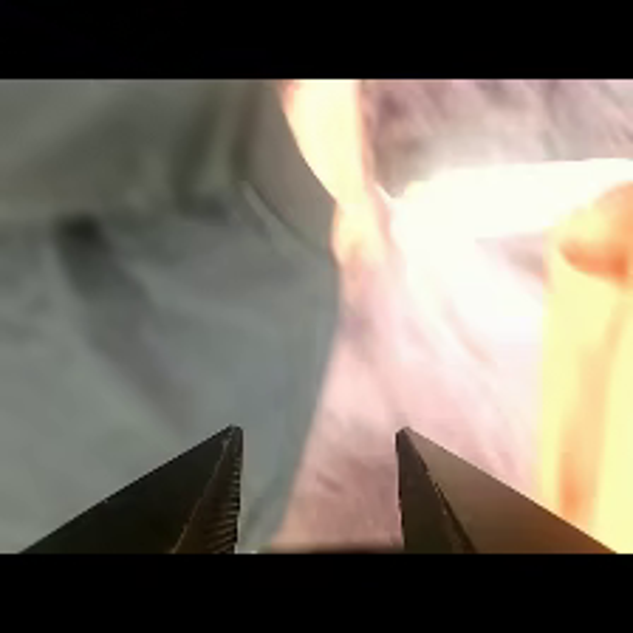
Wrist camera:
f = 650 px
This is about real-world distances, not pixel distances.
Distance (pixel <326, 221>, pixel <340, 346>) ... 67mm.
depth reading for pixel <413, 303> ... 324mm.
pixel <419, 286> distance from lens ... 320mm.
